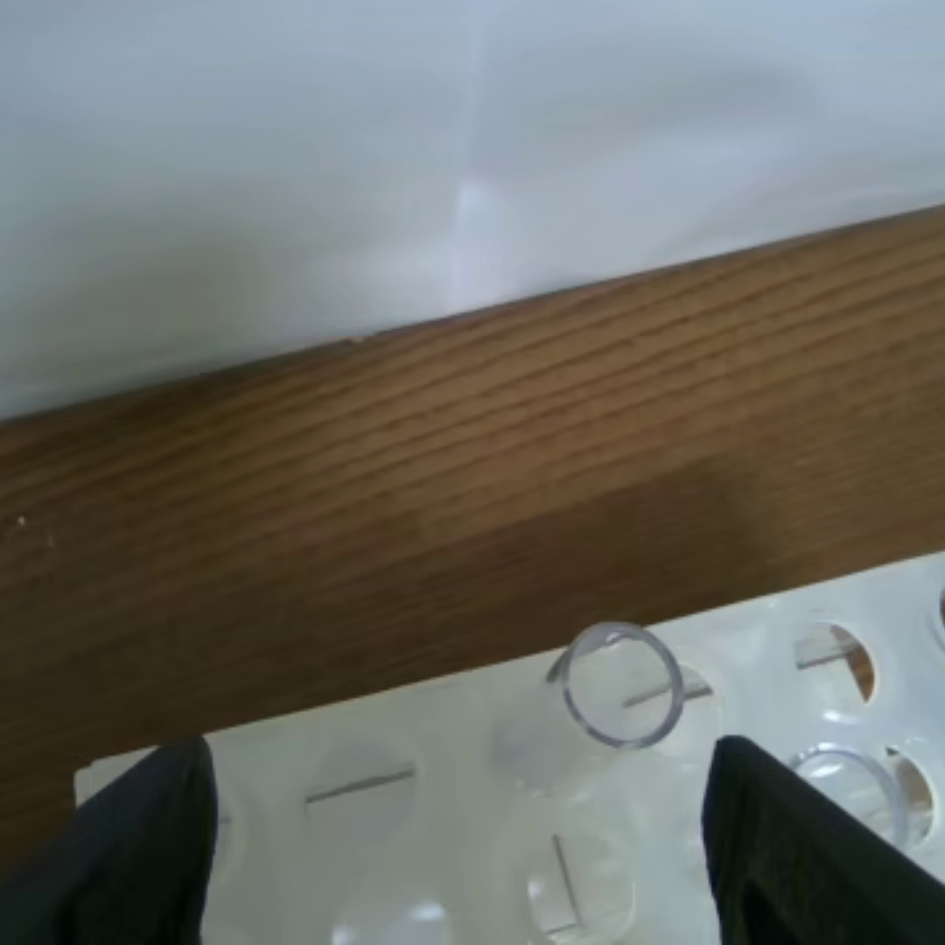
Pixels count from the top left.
Input: Where along the depth axis is the test tube at (x=605, y=707), counting from the camera in centimetres?
Output: 14.4
Input: Tell me how wide the test tube at (x=605, y=707) is. Answer in centimetres.
Output: 1.8
Input: Looking at this picture, how long is the test tube at (x=605, y=707) in centimetres?
Output: 3.3
